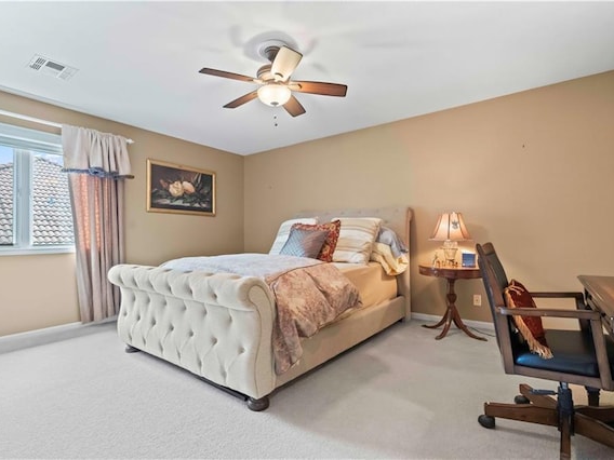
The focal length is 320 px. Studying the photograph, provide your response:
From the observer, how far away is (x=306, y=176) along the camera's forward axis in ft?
15.7

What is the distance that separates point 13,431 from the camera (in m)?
1.67

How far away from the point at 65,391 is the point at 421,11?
3.35m

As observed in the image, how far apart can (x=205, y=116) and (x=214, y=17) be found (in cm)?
177

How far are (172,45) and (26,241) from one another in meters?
2.53

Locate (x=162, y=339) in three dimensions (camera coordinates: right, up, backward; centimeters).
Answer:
(-109, -83, -241)

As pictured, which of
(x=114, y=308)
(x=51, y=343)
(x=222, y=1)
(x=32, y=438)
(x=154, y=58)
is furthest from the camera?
(x=114, y=308)

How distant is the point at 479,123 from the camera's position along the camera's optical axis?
11.2ft

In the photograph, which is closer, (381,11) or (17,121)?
(381,11)

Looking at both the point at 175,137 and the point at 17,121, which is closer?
the point at 17,121

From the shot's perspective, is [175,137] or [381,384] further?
[175,137]

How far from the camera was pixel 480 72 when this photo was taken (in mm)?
2807

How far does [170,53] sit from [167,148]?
2166mm

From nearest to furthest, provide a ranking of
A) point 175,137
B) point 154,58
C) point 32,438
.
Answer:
point 32,438 → point 154,58 → point 175,137

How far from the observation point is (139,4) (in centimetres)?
194

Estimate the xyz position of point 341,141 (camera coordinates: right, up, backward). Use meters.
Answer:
(0.47, 1.22, -4.43)

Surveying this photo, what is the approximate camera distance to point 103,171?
358cm

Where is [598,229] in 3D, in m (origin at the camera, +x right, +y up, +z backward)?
(2.59, 0.00, -2.86)

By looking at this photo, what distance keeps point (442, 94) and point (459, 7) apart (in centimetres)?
132

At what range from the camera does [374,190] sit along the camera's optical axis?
4.13 meters

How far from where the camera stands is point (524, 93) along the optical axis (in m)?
3.18

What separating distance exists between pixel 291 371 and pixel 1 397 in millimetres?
1835

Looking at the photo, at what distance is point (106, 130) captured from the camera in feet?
12.4
